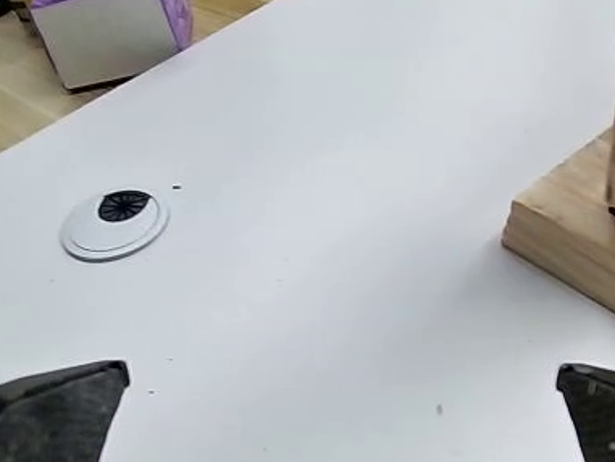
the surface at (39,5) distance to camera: 421 millimetres
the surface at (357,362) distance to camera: 196 millimetres
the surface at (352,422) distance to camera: 177 millimetres
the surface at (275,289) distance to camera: 233 millimetres
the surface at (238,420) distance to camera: 185 millimetres
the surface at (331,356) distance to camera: 200 millimetres
